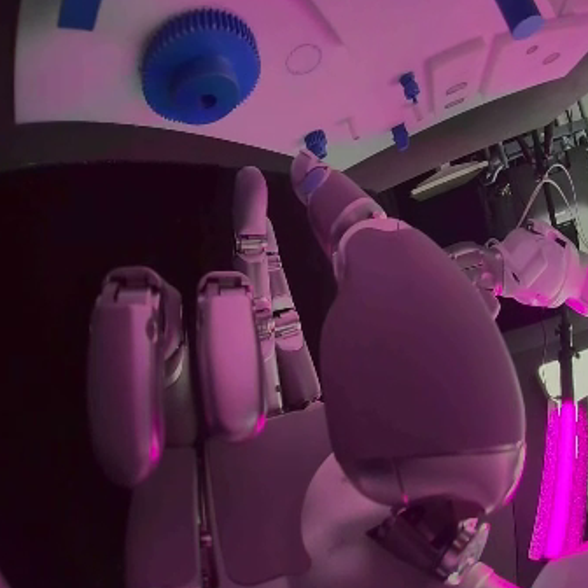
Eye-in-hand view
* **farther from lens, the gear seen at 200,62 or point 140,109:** Point 140,109.
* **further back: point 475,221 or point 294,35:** Point 475,221.
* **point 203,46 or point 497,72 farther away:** Point 497,72.
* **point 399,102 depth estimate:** 19.0 cm.
